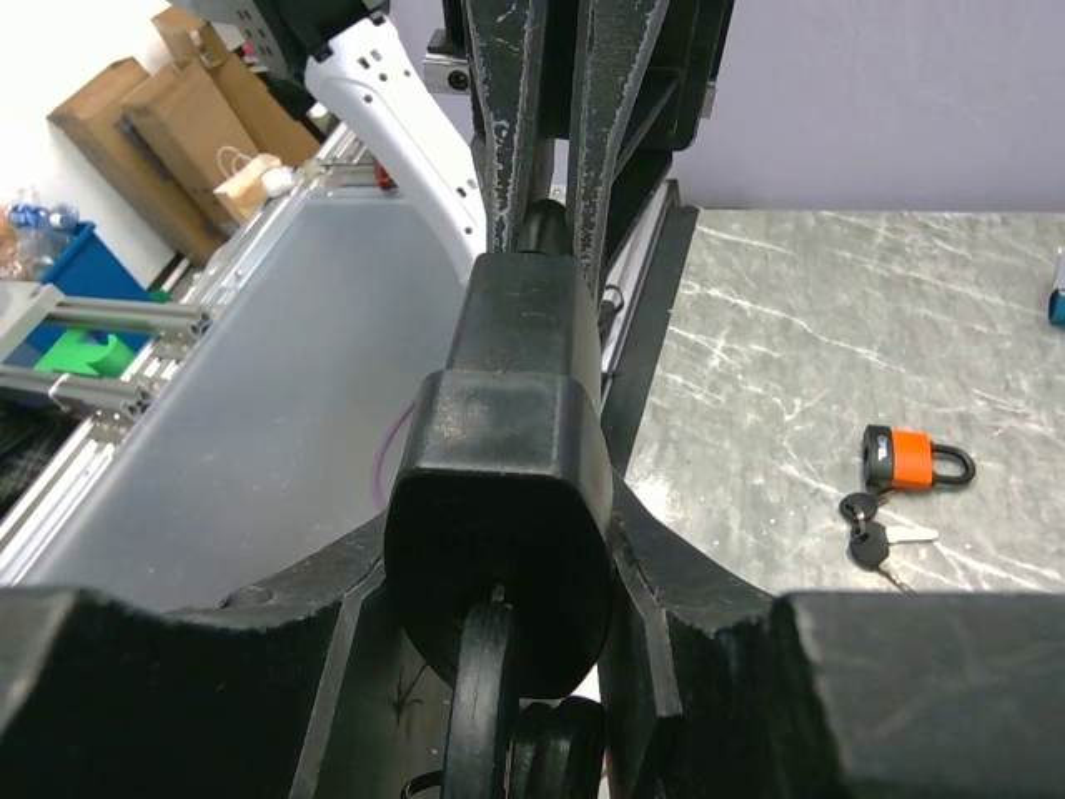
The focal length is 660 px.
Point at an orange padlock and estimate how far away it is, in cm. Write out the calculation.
Location: (896, 456)
Opposite edges: (862, 458), (970, 458)
Apparent size = 970 - 862 = 108 px
Real size ≈ 7.5 cm
Distance = focal length × real size / apparent size = 660 × 7.5 / 108 = 45.8 cm
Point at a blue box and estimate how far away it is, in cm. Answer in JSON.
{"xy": [87, 270], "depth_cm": 177.4}
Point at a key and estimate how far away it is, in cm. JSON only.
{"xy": [871, 548], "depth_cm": 44.5}
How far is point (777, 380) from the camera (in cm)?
55.4
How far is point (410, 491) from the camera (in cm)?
7.1
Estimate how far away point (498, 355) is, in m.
0.083
